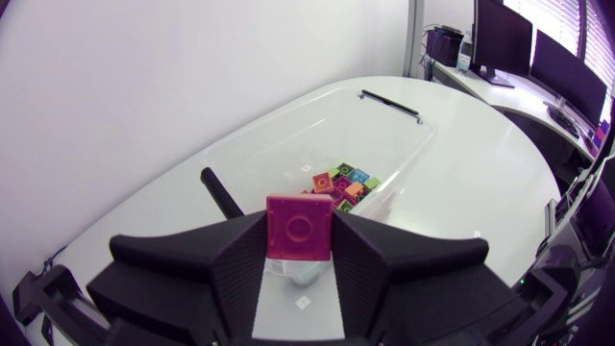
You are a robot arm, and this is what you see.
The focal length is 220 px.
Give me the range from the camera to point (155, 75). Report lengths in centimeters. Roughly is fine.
It's 40 cm away.

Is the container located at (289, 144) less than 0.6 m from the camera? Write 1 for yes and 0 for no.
1

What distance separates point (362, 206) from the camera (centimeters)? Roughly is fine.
It's roughly 18 cm from the lens.

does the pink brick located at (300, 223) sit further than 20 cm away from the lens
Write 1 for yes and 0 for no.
0

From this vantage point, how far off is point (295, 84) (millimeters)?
Depth: 729 mm.

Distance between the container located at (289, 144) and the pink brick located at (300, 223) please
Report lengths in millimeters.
Around 245 mm.

